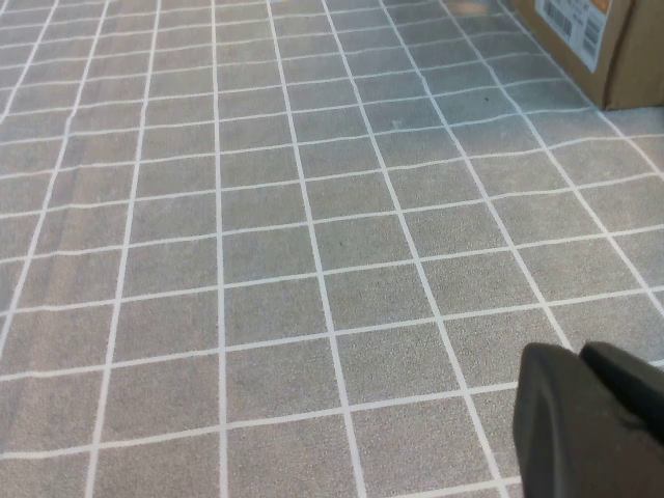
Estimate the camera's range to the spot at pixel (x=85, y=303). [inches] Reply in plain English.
Around 11.8 inches.
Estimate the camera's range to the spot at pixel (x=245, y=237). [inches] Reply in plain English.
Around 13.0 inches.
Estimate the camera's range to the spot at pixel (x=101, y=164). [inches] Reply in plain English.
Around 15.1 inches.
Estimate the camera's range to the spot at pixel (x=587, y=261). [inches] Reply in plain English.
Around 12.0 inches.
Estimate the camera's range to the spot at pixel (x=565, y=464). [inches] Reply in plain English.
Around 3.0 inches.
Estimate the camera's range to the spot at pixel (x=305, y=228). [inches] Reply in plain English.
Around 13.1 inches.
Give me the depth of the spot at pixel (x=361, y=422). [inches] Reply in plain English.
About 9.7 inches from the camera.
